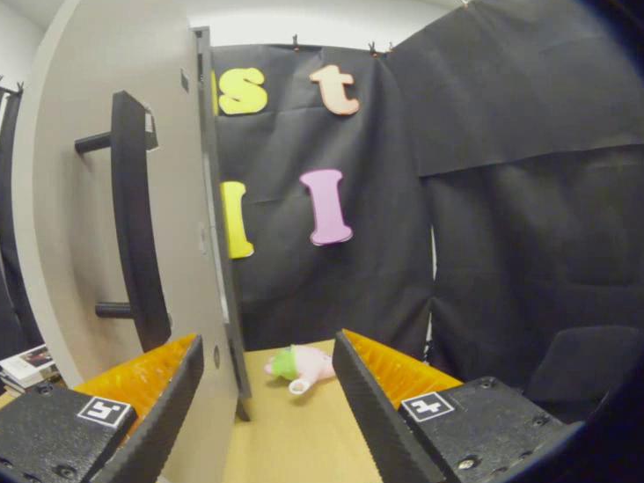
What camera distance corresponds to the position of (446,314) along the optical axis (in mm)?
1148

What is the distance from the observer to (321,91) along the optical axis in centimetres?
102.2

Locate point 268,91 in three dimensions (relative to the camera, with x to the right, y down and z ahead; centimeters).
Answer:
(-18.2, -67.8, 96.8)

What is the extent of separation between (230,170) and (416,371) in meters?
0.990

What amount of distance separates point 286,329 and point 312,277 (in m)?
0.256

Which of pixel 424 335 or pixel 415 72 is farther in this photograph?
pixel 424 335

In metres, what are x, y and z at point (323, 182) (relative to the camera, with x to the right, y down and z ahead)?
(0.010, -0.242, 1.017)

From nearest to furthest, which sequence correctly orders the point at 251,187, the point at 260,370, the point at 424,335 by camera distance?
1. the point at 260,370
2. the point at 251,187
3. the point at 424,335

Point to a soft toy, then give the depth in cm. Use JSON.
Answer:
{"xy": [300, 367], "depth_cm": 64.4}

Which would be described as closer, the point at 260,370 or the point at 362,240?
the point at 260,370

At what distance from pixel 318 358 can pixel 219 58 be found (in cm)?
129.3

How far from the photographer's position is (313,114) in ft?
3.337

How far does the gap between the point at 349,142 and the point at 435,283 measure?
2.534 feet

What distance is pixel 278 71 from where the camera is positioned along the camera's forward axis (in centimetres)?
97.6

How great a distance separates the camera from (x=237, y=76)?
0.925 meters

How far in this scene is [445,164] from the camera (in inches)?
39.75

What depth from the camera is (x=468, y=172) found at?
93.1 cm

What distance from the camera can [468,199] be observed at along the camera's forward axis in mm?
964
